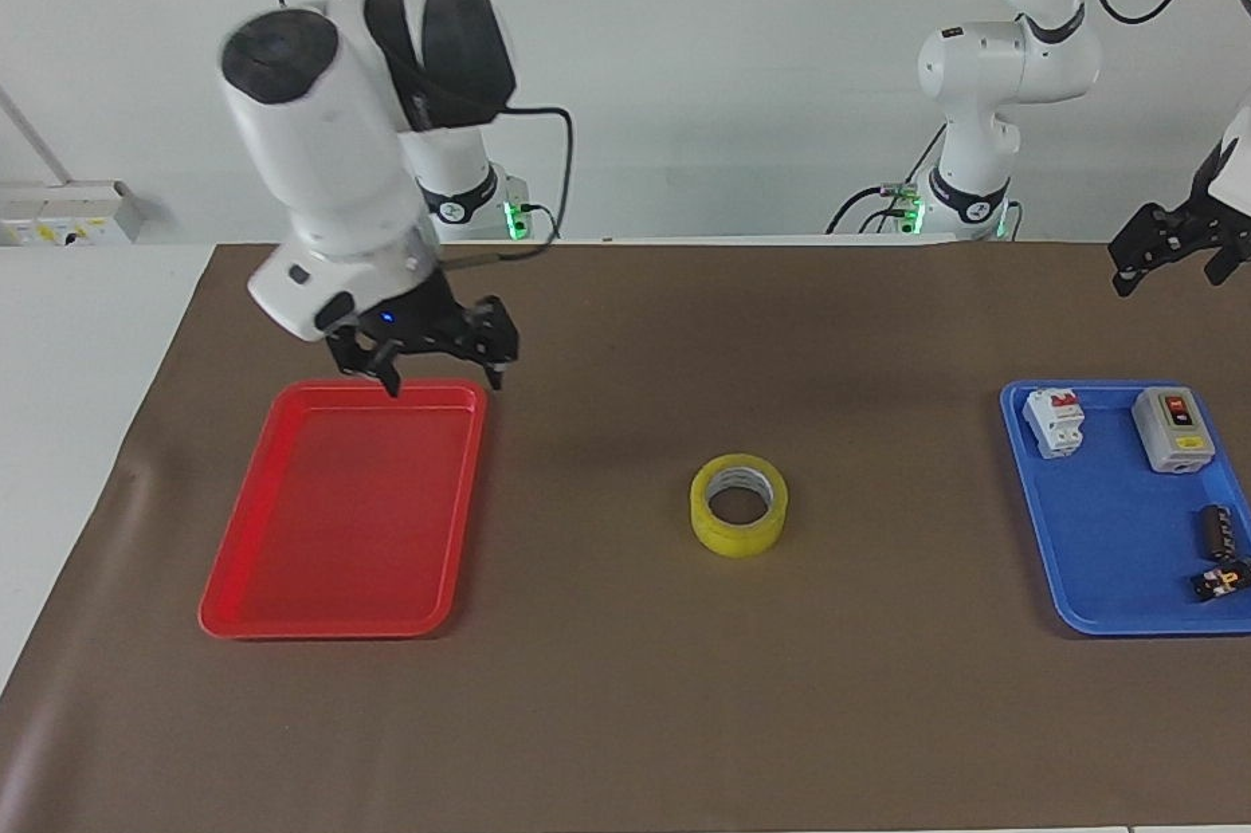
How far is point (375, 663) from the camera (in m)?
0.87
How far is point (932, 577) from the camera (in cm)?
93.9
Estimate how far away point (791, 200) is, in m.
2.00
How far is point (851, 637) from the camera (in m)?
0.90
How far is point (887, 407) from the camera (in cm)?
107.7
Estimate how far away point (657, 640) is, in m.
0.89
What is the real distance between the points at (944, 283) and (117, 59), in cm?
165.1
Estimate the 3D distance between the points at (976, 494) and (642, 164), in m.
1.21
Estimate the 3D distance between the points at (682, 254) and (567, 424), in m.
0.34
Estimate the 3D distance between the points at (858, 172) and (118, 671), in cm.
165.9
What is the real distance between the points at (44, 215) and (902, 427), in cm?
196.5
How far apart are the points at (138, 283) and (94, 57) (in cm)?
77.9
